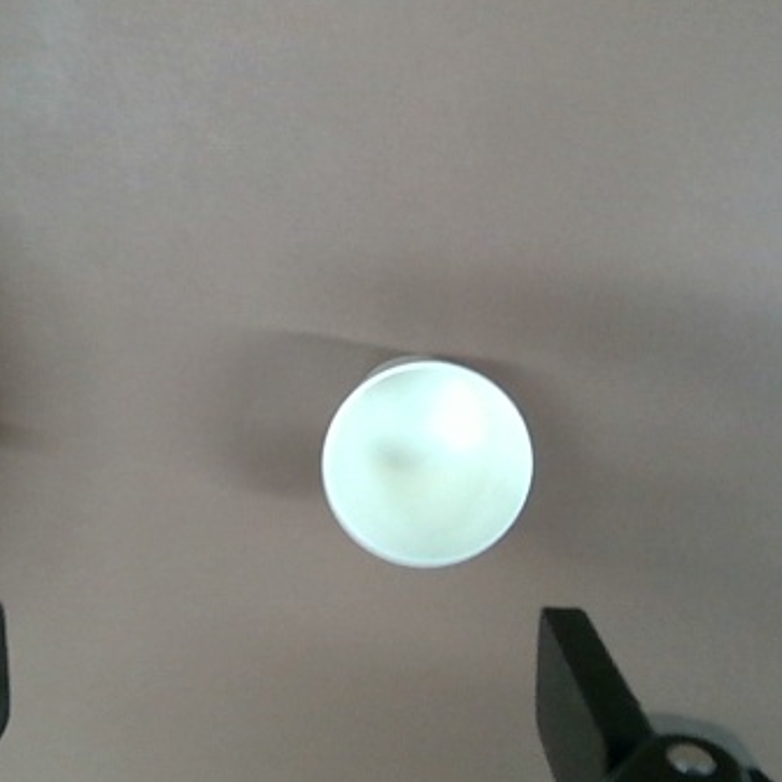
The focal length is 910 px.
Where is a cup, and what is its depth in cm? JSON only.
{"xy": [427, 455], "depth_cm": 34.4}
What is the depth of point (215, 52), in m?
0.40
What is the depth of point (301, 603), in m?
0.42
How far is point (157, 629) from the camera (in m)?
0.43
